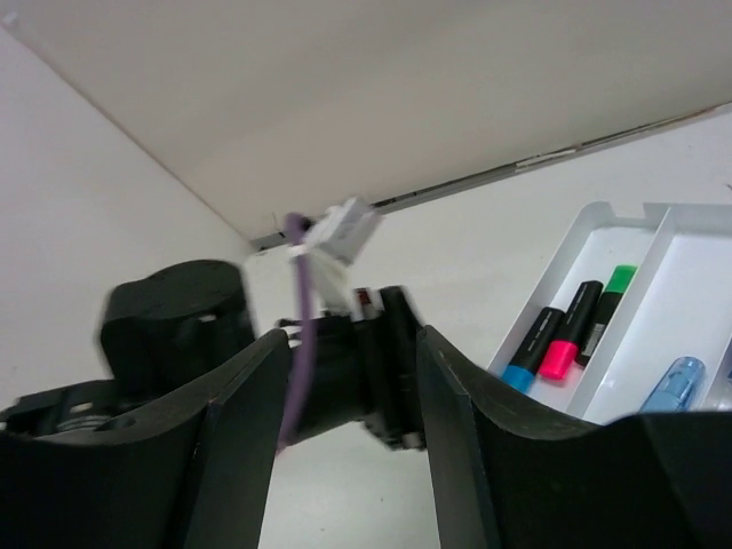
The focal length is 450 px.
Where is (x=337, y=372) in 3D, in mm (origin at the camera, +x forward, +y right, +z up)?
(254, -17, -53)

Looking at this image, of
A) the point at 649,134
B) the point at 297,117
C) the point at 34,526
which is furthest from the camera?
the point at 297,117

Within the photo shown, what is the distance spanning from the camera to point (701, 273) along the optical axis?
0.386 meters

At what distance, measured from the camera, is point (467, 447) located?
0.073 meters

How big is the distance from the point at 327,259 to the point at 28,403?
0.591 feet

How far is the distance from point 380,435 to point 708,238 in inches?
13.84

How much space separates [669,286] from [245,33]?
0.596m

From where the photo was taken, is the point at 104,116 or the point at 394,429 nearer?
the point at 394,429

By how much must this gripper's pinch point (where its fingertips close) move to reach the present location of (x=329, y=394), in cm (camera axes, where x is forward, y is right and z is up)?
(10.2, -1.6, -4.5)

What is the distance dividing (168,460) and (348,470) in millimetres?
452

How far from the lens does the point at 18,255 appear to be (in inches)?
26.69

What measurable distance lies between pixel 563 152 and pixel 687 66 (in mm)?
160

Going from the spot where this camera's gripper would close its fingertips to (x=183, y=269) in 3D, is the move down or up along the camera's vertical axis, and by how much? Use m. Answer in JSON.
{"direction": "up", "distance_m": 0.024}

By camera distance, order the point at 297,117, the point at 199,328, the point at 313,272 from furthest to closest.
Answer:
the point at 297,117 > the point at 313,272 > the point at 199,328

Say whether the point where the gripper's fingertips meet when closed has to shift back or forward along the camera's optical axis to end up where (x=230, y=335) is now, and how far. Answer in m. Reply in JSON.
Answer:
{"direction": "forward", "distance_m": 0.054}

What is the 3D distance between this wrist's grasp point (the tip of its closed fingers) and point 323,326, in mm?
118

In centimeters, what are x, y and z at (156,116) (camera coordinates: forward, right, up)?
(78.6, -37.2, 28.4)

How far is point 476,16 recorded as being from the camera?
0.518 m

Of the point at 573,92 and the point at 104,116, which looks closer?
the point at 573,92

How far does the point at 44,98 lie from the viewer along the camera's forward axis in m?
0.738

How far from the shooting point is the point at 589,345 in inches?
15.37

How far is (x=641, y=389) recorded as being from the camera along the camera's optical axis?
35.5cm

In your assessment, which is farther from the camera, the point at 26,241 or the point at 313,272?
the point at 26,241

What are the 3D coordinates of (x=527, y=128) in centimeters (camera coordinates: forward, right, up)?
(61.5, 21.8, 20.4)

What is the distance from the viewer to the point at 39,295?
2.266ft

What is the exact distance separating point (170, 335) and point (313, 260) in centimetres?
8.0

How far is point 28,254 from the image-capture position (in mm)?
687
